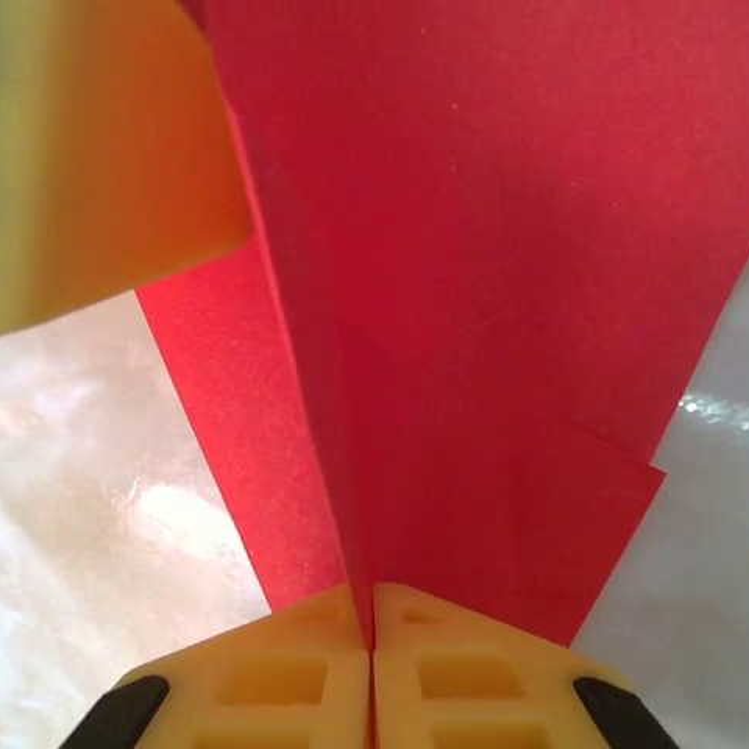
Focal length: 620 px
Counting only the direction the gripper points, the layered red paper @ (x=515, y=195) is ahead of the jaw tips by 2 centimetres.
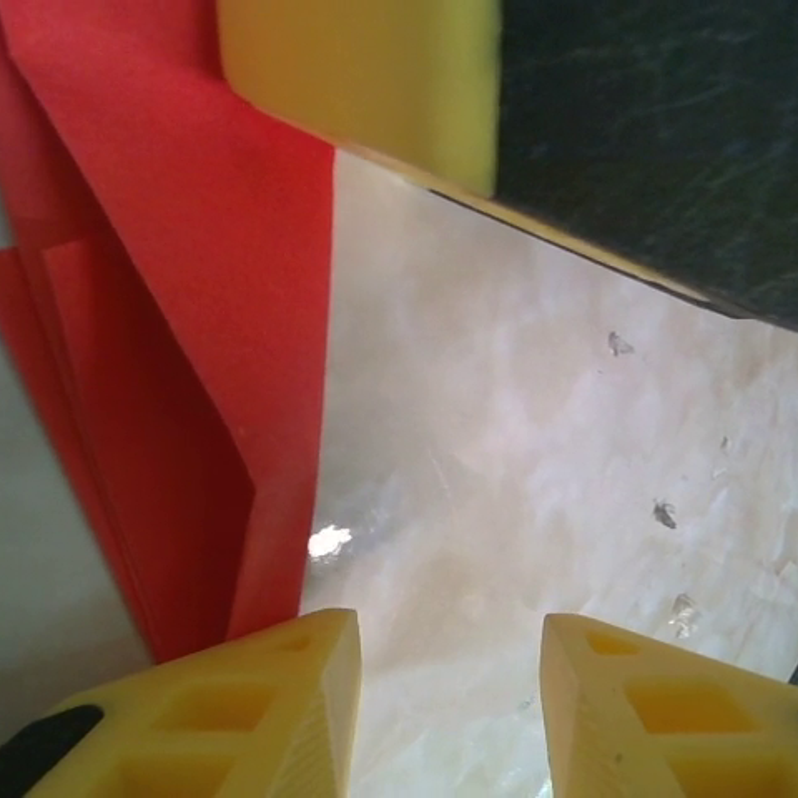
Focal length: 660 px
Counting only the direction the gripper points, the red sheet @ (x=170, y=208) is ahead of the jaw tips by 1 centimetre.
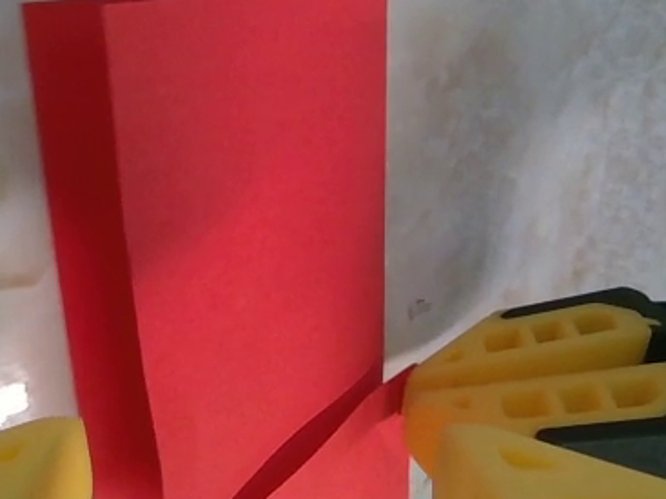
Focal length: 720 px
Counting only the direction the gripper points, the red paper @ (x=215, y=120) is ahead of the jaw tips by 4 centimetres.
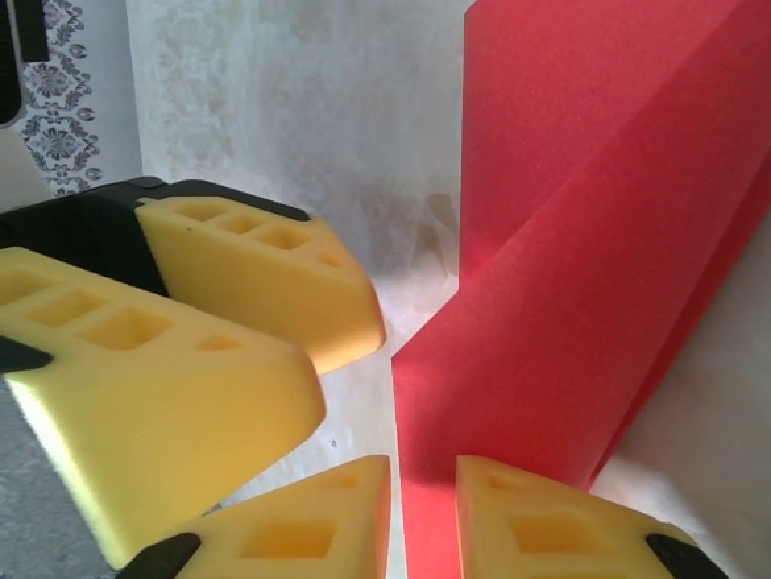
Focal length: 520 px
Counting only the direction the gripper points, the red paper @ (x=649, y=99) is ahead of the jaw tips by 1 centimetre.
